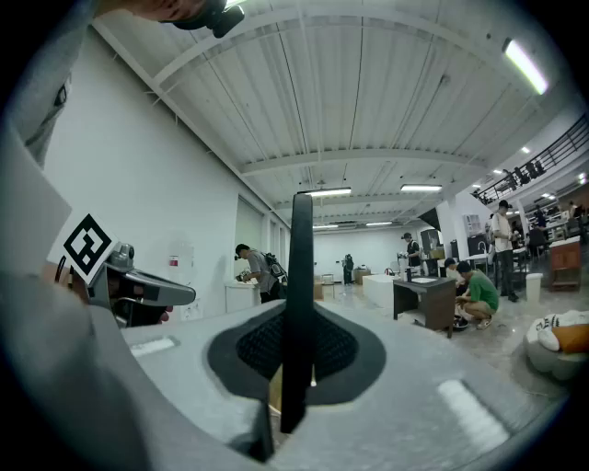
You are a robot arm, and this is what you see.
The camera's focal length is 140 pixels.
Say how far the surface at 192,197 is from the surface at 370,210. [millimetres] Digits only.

5264

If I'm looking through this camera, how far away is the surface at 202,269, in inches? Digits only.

63.1

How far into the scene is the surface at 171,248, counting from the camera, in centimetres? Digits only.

118.9

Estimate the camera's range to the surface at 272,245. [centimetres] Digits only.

476.2

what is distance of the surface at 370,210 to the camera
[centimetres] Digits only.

484.3

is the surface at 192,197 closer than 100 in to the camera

yes

